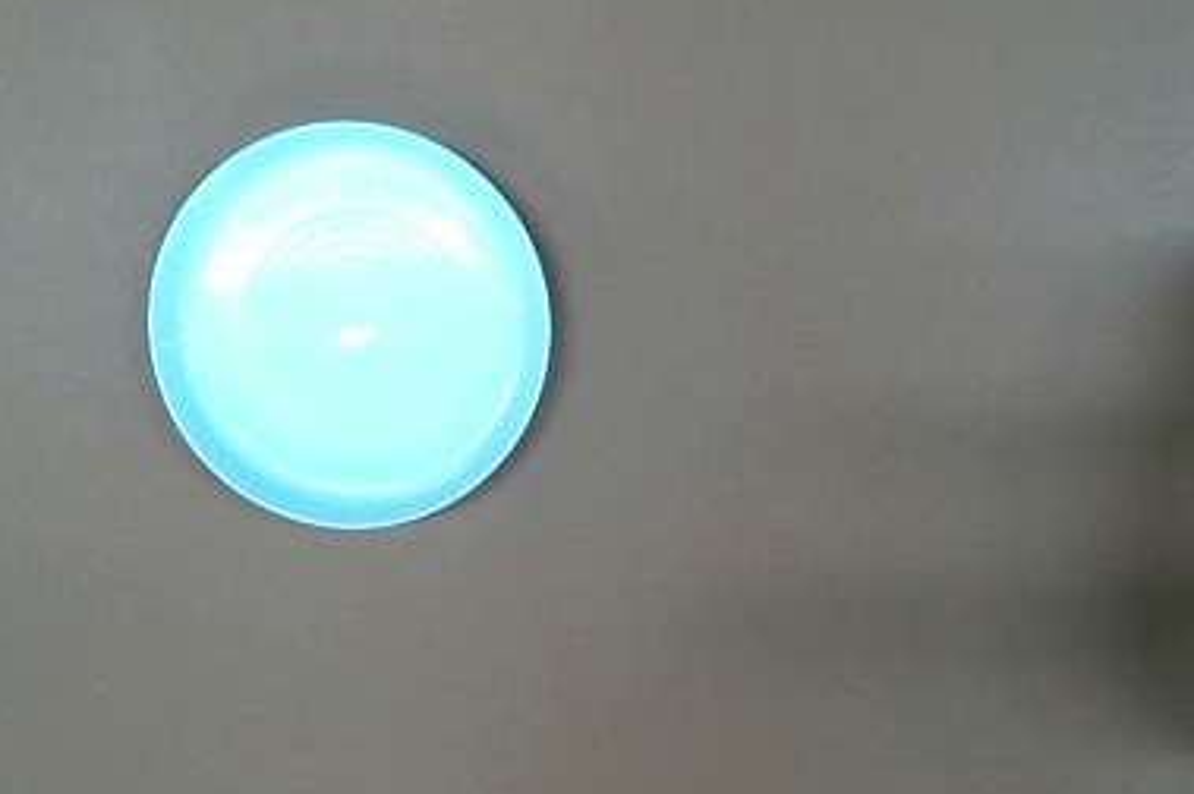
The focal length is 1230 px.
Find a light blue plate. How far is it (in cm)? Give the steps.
Location: (351, 300)
Edge pixels: (349, 124), (349, 527)
Apparent span = 527 − 124 = 403 px
True span ≈ 18.5 cm
Distance = focal length × true span ÷ apparent span = 1230 × 18.5 ÷ 403 = 56.5 cm
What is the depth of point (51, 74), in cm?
56.5
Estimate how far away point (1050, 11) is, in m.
0.552
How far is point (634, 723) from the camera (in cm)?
60.3
